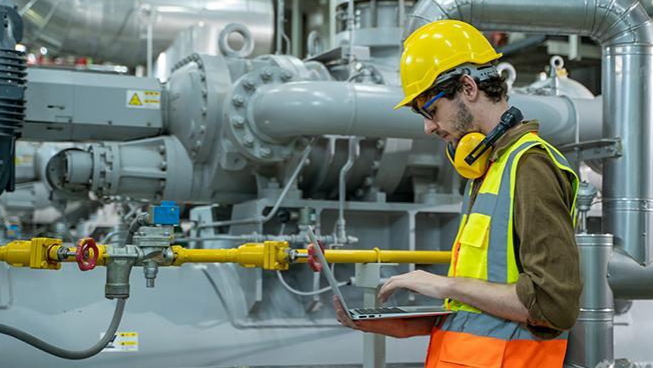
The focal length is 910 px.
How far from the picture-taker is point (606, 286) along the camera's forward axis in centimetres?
325

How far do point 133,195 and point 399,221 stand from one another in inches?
45.2

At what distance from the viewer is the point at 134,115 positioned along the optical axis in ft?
13.1

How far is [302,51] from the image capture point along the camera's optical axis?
35.2 feet

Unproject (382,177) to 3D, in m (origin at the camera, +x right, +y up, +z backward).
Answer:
(0.24, 0.03, -3.93)

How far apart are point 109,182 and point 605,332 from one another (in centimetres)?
204

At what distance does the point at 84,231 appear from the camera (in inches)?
316

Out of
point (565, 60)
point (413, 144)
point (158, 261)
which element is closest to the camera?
point (158, 261)

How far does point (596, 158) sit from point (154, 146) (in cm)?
184

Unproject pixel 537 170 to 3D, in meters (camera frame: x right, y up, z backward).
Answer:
(0.39, 0.03, -1.69)

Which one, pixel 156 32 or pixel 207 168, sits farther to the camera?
pixel 156 32

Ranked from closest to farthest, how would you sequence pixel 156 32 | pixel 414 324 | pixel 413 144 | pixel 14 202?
pixel 414 324, pixel 413 144, pixel 156 32, pixel 14 202

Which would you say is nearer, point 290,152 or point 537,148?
point 537,148

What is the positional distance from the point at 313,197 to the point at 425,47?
2.20m

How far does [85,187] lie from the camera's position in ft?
12.8

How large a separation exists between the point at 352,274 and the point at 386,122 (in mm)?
842

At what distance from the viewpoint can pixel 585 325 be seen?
3.20m

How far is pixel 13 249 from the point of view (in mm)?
2549

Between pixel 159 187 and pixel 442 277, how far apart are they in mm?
2336

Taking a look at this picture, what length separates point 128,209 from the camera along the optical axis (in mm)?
4883

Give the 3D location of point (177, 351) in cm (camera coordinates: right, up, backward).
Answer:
(-56, -63, -348)

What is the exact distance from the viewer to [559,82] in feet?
14.5

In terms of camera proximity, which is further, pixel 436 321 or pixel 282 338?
pixel 282 338
